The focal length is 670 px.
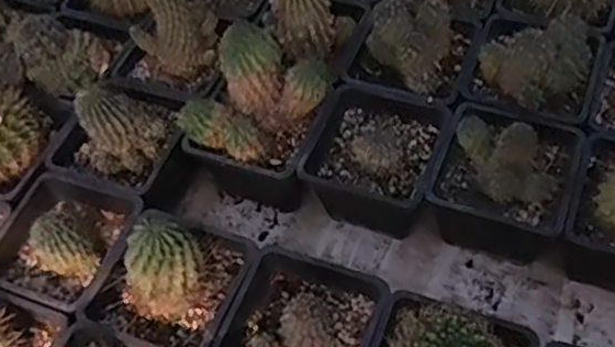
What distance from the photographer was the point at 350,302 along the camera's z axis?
2.213 feet

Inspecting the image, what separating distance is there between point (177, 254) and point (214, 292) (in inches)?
3.02

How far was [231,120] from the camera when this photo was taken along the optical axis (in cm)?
73.3

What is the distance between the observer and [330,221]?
2.667ft

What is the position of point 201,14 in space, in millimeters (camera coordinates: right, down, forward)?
(-131, -197, 836)

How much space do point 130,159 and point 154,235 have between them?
182mm

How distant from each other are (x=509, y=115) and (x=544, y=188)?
96 mm

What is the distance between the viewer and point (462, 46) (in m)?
0.814

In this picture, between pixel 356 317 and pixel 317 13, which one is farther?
pixel 317 13

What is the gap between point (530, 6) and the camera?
82.3 cm

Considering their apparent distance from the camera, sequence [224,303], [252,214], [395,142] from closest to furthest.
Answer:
[224,303]
[395,142]
[252,214]

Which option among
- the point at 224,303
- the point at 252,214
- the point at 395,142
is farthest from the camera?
the point at 252,214

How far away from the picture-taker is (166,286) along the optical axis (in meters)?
0.630

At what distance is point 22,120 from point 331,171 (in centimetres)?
35.2

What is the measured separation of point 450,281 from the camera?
0.752 meters

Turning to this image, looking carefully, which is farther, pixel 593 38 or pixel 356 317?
pixel 593 38

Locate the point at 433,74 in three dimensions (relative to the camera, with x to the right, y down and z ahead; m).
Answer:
(0.144, -0.114, 0.763)

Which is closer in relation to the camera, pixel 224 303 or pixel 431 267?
pixel 224 303

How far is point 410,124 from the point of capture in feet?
2.542

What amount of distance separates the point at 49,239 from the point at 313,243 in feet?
0.962

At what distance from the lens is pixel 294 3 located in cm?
77.2

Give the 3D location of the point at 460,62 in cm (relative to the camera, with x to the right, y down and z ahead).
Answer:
(18.7, -13.6, 81.3)

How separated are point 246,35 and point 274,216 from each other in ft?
0.756
